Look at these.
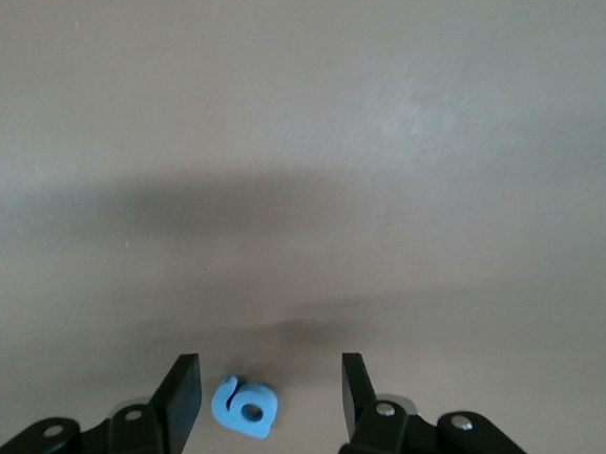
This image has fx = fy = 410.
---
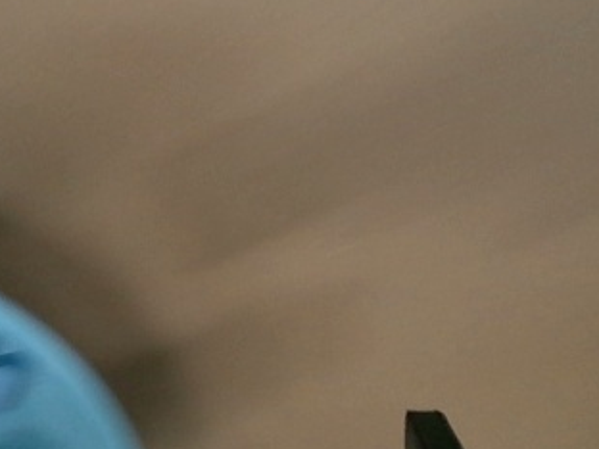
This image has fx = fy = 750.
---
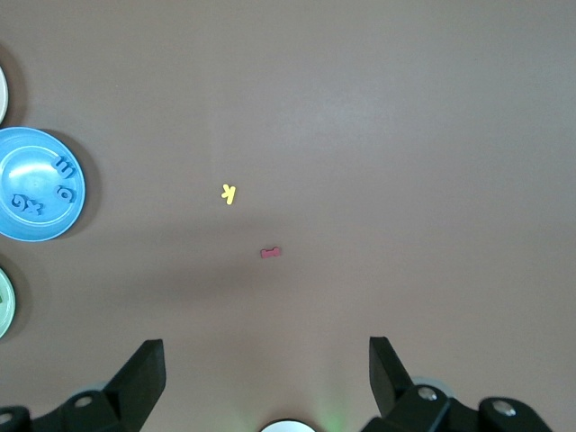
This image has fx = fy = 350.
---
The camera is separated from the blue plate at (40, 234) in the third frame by 61.6 cm.
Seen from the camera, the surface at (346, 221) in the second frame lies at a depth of 23.8 cm.
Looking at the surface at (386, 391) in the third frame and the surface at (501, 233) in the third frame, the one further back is the surface at (501, 233) in the third frame.
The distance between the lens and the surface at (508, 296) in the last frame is 68.0 cm.
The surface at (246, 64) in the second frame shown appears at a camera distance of 21.5 cm.
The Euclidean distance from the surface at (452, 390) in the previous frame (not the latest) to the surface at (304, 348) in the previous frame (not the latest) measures 5.5 cm.
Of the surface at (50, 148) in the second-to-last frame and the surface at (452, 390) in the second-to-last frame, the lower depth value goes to the surface at (50, 148) in the second-to-last frame.
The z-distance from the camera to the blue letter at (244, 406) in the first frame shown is 20.8 cm.
